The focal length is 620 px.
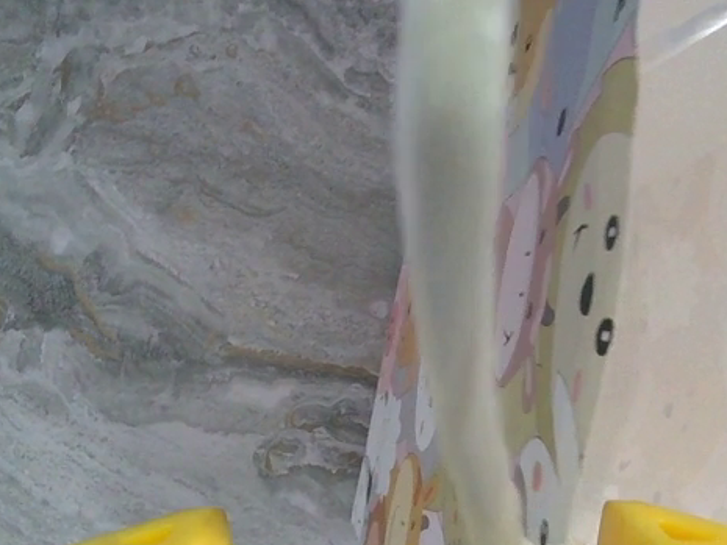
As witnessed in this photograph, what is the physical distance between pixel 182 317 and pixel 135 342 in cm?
2.8

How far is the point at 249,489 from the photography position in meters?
0.334

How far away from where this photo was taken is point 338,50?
14.66 inches

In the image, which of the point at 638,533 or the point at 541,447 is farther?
the point at 541,447

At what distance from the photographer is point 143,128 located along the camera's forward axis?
1.168 ft

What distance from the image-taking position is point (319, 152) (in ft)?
1.191

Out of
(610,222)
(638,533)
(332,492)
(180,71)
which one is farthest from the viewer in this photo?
(180,71)

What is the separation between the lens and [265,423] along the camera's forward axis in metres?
0.339

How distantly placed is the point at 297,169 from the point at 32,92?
0.150 m

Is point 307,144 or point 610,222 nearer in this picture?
point 610,222

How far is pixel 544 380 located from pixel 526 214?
4.4 cm

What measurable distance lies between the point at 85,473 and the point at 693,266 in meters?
0.320

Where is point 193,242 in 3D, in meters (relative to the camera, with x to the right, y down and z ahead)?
(-0.094, -0.016, 0.350)

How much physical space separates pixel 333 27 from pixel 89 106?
14.6 centimetres

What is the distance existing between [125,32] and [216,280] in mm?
151

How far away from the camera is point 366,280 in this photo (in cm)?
35.5

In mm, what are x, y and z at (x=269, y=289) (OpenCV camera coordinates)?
(-52, 10, 350)

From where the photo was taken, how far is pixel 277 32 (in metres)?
0.371

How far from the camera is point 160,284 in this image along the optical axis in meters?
0.345

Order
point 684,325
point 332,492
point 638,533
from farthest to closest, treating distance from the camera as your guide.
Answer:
point 332,492
point 684,325
point 638,533

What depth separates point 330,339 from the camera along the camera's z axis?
0.349 metres

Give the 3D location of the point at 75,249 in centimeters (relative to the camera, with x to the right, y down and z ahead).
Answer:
(-15.6, -1.2, 34.4)

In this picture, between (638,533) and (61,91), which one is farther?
(61,91)
